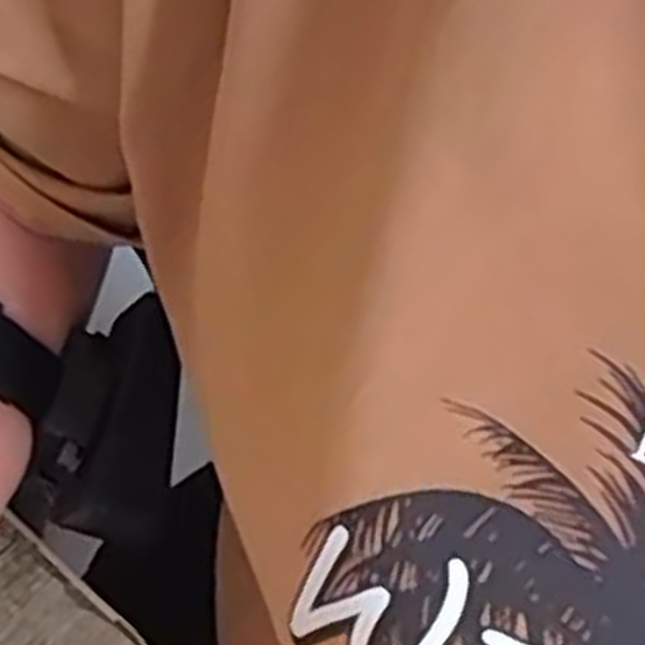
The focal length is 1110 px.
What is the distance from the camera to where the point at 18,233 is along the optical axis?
302mm

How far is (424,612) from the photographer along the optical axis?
0.642 feet

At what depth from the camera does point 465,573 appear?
0.19 m

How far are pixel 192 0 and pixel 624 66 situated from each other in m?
0.09

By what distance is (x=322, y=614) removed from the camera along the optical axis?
0.21 metres

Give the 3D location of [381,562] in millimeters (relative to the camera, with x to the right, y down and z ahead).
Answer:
(10, 42, 197)

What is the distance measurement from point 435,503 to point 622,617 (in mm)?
35

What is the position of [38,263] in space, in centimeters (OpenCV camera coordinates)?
(-8.0, -1.7, 30.6)

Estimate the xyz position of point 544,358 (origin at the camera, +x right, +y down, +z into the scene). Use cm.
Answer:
(3.6, 0.6, 18.5)

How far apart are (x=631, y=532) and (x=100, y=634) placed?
18.4cm

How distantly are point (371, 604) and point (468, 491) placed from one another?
0.03 m

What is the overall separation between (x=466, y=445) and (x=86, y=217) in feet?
0.48

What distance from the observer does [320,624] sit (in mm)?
211

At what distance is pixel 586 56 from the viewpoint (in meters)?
0.17

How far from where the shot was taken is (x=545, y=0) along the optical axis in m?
0.17

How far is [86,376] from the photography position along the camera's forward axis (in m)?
0.32

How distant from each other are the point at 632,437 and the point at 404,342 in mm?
40

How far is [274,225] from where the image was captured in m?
0.21
